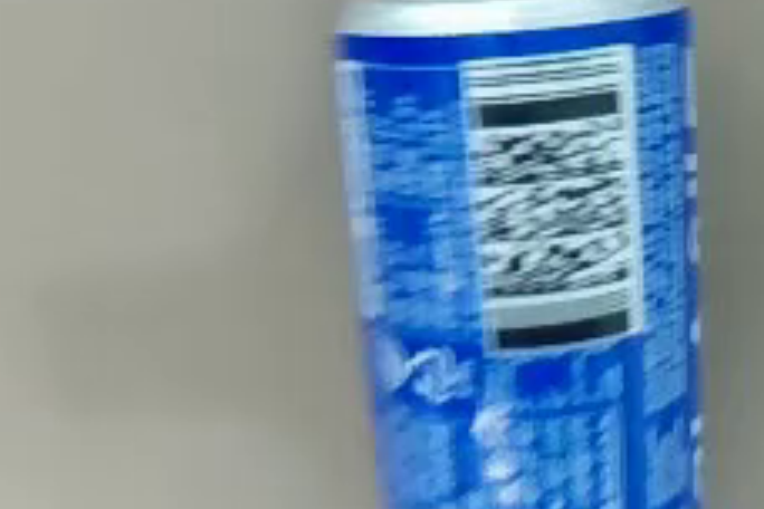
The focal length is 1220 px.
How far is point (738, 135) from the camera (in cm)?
21.2
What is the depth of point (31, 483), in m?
0.228
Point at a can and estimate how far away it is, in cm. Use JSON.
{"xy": [517, 98], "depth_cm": 15.5}
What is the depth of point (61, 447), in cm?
22.6
